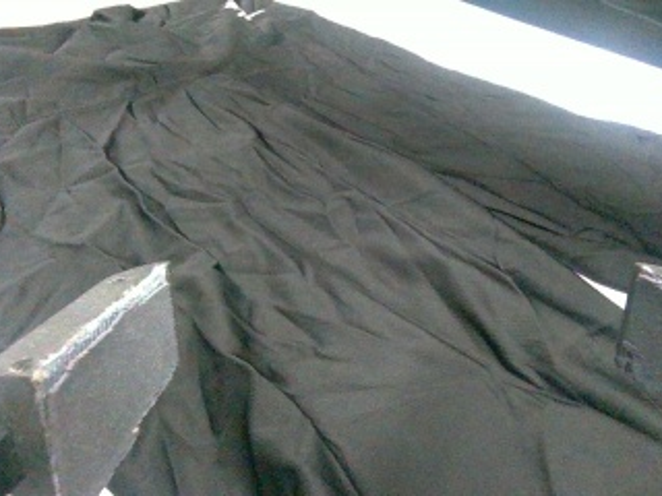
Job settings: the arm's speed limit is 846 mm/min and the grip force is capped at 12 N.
<question>Tell me the distance between the camera and the spot at (340, 36).</question>
<answer>384 millimetres</answer>
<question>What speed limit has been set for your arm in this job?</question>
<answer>846 mm/min</answer>
<question>Tell me how far into the scene the garment at (334, 257) sits, measured from the camera.</question>
<answer>200 millimetres</answer>
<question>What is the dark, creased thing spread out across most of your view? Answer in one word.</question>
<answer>Garment</answer>
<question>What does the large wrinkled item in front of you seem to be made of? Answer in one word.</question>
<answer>Fabric</answer>
<question>Estimate how far the spot at (609, 226) lies from the garment at (334, 257) in the physical scene.</question>
<answer>161 millimetres</answer>
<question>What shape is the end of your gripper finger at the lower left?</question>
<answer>It is a blocky wedge with flat faces and straight, worn edges.</answer>
<question>Is the spot at (9, 337) in excess of 100 millimetres from the lens? Return a boolean.</question>
<answer>true</answer>
